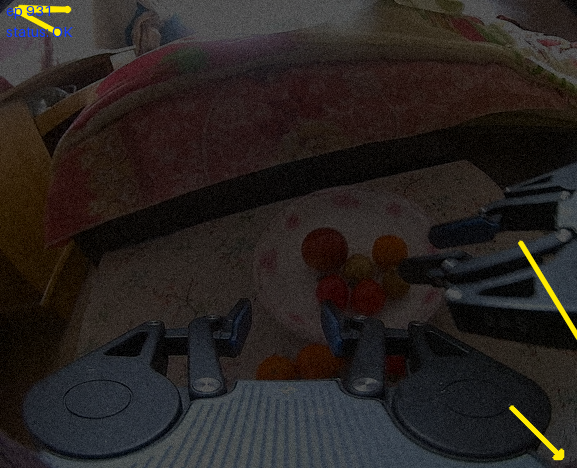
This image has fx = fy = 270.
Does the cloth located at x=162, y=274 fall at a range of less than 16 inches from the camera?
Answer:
Yes
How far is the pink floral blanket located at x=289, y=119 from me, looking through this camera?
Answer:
About 11.4 inches
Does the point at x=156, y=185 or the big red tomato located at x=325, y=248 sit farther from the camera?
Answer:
The point at x=156, y=185
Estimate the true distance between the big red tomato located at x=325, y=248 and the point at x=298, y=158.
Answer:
About 5.3 inches
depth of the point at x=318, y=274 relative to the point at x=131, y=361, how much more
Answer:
About 7.2 inches
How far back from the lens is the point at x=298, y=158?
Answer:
About 12.2 inches
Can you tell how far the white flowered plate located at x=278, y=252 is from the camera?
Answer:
About 10.5 inches
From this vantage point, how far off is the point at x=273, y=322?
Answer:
About 9.3 inches
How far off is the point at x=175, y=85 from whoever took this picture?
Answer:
About 9.6 inches
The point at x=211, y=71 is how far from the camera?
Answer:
About 9.7 inches
